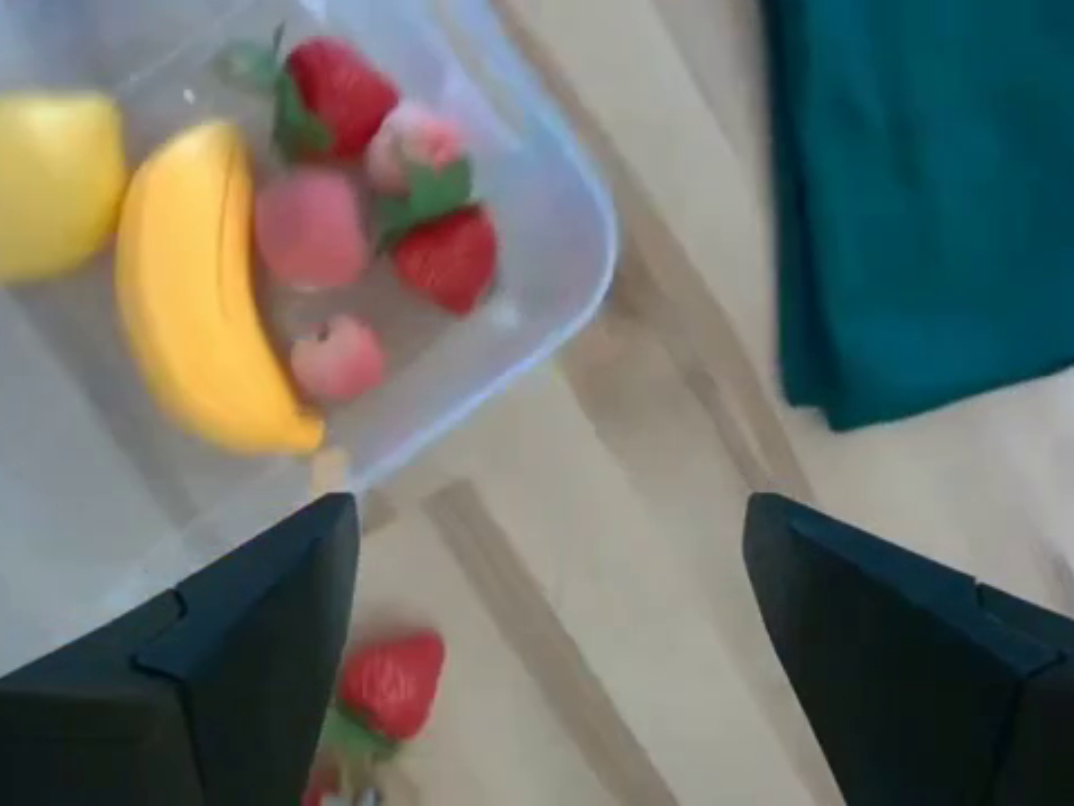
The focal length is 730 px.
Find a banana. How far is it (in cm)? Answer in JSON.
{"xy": [204, 283], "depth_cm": 19.5}
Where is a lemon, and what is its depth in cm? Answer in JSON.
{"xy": [25, 184], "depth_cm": 18.2}
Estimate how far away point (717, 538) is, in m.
0.259
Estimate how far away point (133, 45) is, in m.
0.218
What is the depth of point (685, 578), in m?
0.259
